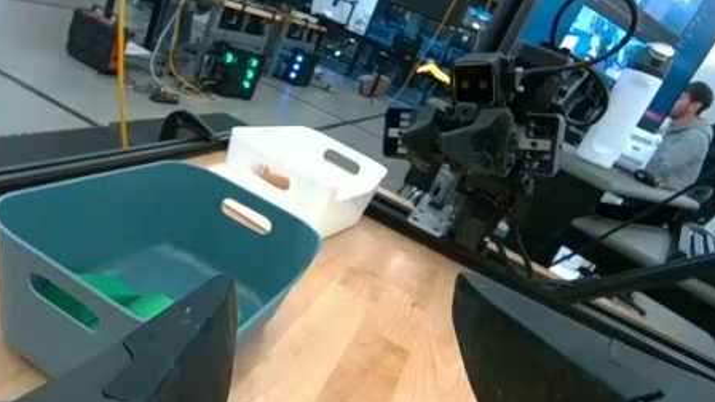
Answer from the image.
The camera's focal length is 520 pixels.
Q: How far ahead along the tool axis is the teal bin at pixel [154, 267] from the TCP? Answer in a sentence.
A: The axial distance from the jaws to the teal bin at pixel [154, 267] is 27.5 cm.
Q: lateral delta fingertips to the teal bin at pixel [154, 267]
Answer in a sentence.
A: The lateral move that lines the hand up with the teal bin at pixel [154, 267] is 12.2 cm left.
